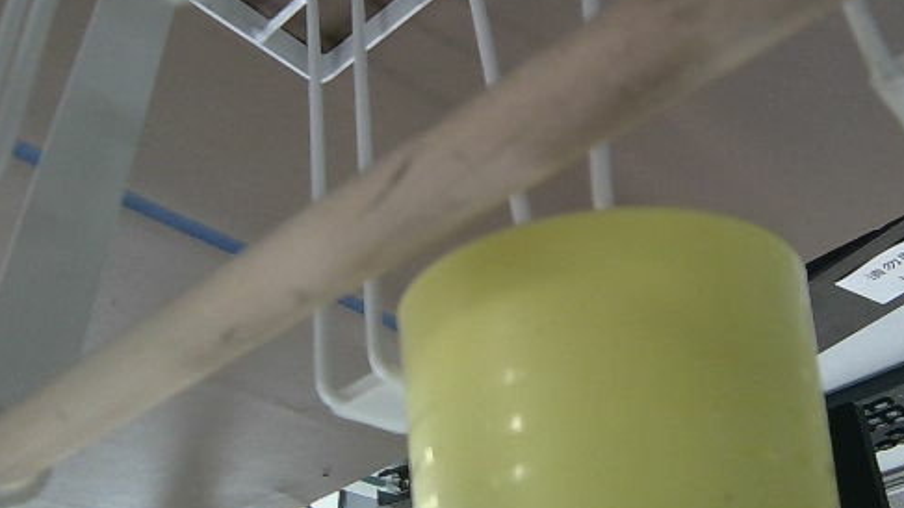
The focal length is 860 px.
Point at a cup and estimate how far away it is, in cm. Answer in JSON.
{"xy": [624, 488], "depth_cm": 9.9}
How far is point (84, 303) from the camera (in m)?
0.192
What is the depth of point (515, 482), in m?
0.102
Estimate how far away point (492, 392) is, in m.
0.106
